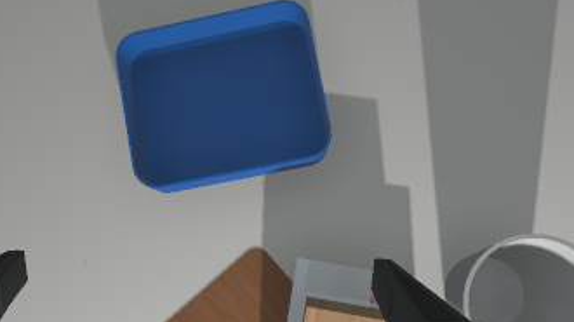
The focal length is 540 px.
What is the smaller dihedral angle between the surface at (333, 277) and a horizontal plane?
0 degrees
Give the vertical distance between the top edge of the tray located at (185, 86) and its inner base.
36 mm
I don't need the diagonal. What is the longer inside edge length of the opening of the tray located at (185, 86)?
157 mm
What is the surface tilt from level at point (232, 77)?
0 degrees
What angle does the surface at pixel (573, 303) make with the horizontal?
82 degrees
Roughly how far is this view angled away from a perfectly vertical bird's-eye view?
9 degrees
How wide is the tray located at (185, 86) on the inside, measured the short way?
128 mm
